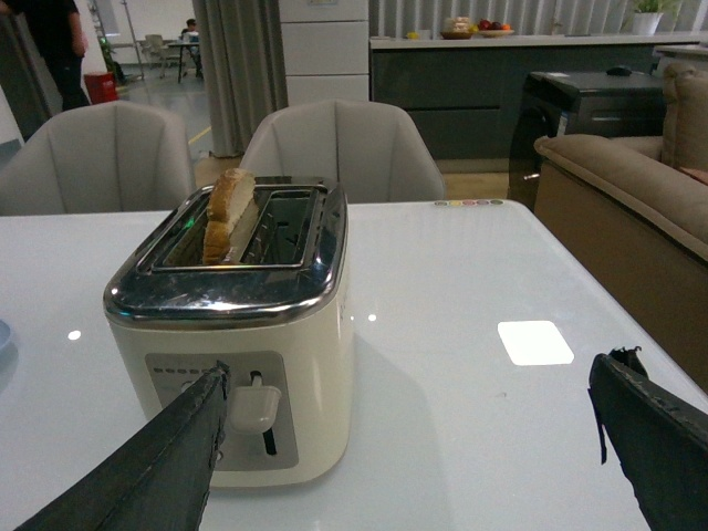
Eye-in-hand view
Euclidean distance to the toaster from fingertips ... 0.160 metres
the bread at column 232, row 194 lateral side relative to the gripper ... left
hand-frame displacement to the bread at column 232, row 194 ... left: 0.100 metres; down: 0.045 metres; forward: 0.235 metres
